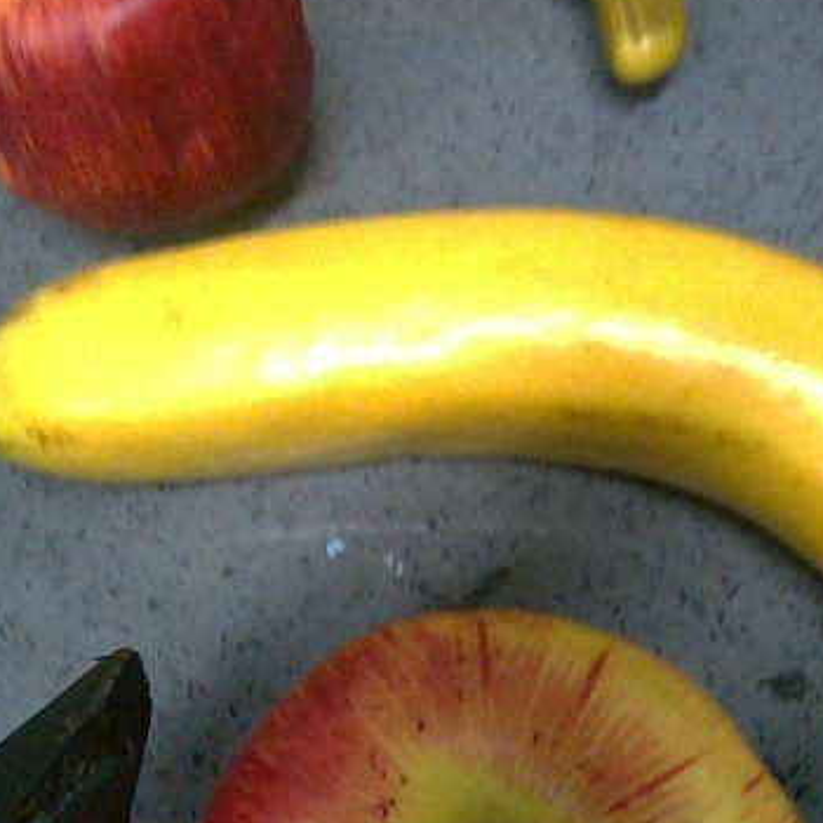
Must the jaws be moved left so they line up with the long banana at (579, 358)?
no
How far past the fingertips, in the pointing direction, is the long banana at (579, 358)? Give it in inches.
2.0 in
